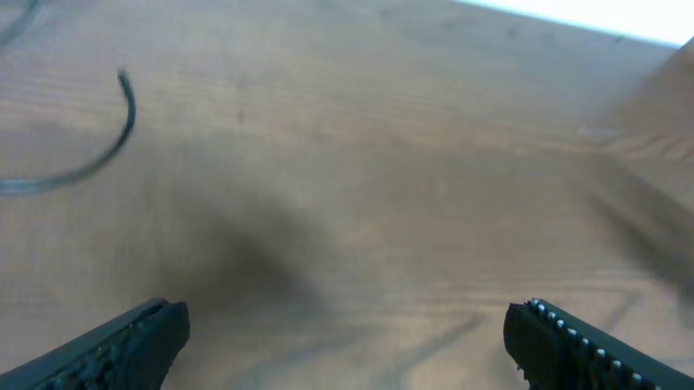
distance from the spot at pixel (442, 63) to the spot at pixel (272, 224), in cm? Approx. 34.3 centimeters
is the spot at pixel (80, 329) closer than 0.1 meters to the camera No
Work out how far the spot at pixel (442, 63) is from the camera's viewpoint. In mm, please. Approx. 481 millimeters
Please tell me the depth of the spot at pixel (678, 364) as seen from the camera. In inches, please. Approx. 12.5 inches
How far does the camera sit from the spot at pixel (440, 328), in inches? Approx. 10.7 inches
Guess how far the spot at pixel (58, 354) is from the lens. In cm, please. Approx. 6.3 centimeters
